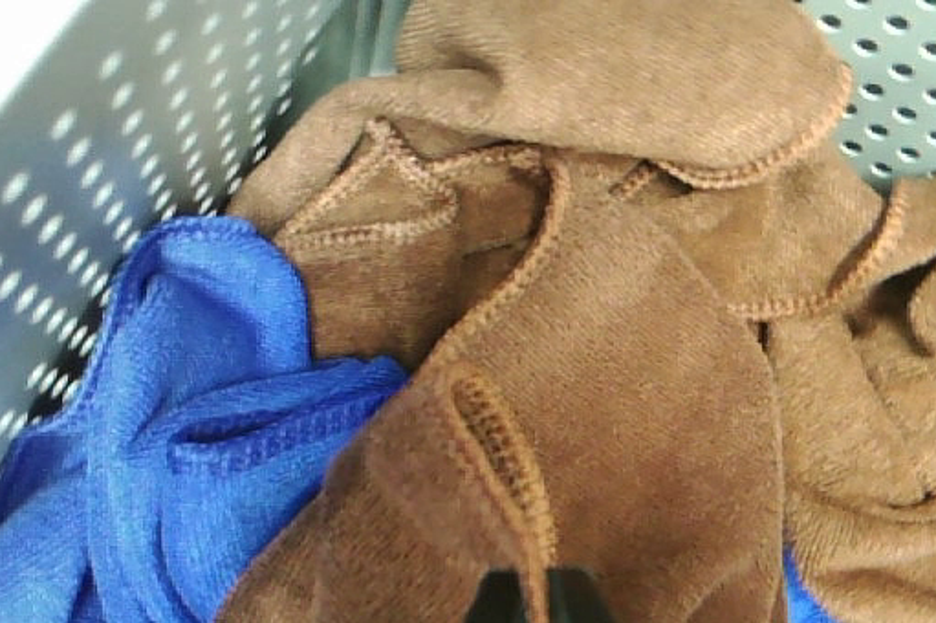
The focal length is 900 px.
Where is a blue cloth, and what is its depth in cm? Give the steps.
Pixel: (202, 426)
Endpoints: (1, 473), (225, 590)
Size in pixels = √((225 - 1)² + (590 - 473)²) = 253 px
Real size ≈ 5.1 cm
Distance from the camera = focal length × real size / size in pixels = 900 × 5.1 / 253 = 18.1 cm
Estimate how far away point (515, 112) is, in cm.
18.4
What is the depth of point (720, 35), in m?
0.194
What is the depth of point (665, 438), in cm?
20.0
